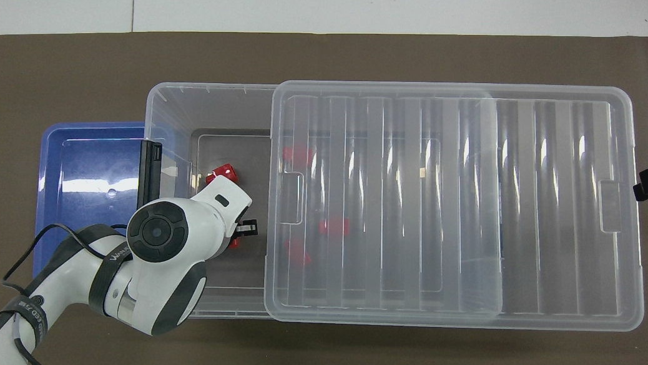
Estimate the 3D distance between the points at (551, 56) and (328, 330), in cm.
72.7
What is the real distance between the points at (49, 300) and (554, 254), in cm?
70.9
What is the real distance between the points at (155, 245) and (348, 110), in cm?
38.3
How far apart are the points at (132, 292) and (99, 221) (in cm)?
40.5
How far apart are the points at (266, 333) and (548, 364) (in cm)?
54.6
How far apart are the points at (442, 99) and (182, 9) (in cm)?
58.7
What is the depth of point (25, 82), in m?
0.888
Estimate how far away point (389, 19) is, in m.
0.909
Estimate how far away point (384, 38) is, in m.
0.893
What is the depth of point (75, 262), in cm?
51.3
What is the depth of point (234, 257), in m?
0.845
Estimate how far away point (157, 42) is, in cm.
89.3
